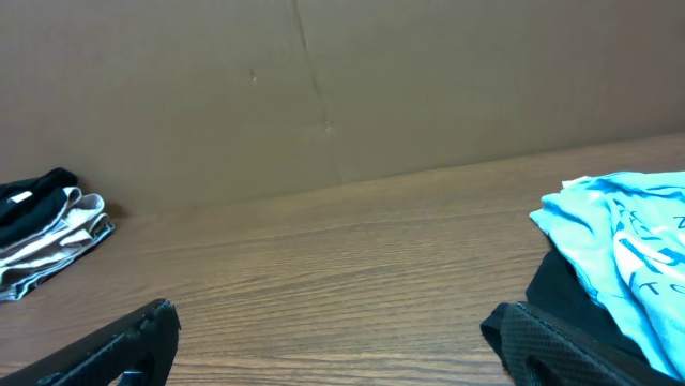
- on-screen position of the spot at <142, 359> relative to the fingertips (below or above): below
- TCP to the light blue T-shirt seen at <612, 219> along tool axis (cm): 22
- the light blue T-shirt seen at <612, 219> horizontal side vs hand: right
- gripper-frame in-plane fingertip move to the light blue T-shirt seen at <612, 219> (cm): right: 26, down: 9
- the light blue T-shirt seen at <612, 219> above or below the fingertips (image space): above
